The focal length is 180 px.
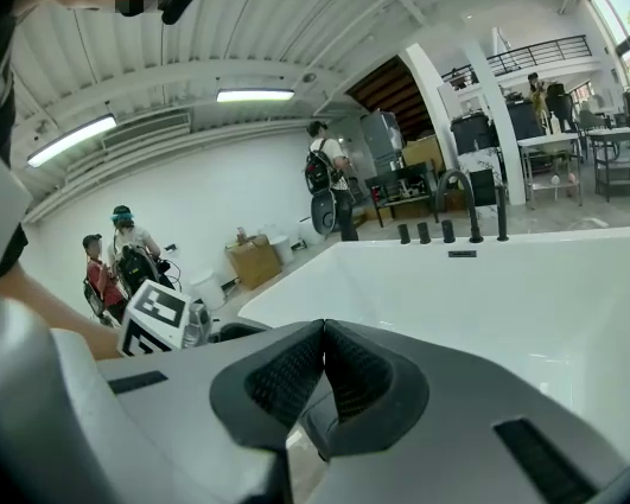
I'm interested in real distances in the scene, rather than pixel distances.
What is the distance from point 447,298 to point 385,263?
0.33 metres

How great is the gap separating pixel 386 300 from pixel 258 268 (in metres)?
2.05

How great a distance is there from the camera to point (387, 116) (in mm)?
2566

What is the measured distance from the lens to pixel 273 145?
3.40 metres

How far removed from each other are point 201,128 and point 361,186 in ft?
13.27

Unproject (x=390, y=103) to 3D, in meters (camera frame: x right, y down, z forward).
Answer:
(1.551, -3.075, 2.804)

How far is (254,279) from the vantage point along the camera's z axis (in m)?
2.55

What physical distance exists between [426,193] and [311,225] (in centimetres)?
211.6

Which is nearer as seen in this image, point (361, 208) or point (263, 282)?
point (263, 282)

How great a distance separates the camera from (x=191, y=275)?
2.72 metres

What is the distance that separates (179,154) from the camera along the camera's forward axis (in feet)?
7.79

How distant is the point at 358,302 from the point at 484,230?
1.67m

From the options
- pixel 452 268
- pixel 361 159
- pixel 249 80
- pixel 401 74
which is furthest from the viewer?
pixel 361 159

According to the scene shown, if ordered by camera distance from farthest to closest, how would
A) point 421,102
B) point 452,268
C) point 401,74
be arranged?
point 421,102 > point 401,74 > point 452,268

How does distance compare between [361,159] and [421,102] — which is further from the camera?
[361,159]

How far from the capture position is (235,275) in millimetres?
3135

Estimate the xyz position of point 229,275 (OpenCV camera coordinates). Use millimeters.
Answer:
(-1528, 440, 3083)

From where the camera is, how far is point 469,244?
0.53 metres

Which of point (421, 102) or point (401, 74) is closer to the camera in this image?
point (401, 74)

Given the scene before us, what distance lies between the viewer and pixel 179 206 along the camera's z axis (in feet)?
8.37

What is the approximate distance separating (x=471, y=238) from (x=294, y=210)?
3.48 metres

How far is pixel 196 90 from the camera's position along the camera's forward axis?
63.59 inches

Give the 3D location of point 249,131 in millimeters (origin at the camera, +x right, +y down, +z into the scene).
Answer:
(-1237, -2187, 2782)
